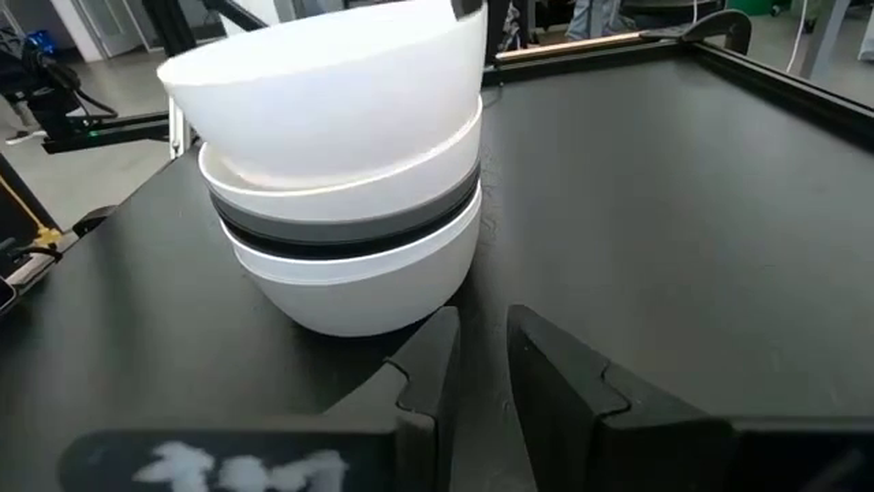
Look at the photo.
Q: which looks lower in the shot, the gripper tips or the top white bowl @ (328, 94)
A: The gripper tips are lower in the shot.
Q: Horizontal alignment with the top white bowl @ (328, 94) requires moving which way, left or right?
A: Looks like left.
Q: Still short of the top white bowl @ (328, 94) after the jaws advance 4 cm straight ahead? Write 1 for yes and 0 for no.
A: 1
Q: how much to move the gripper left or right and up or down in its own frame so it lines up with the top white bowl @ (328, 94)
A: Move the gripper 5.0 cm to the left and 5.2 cm up.
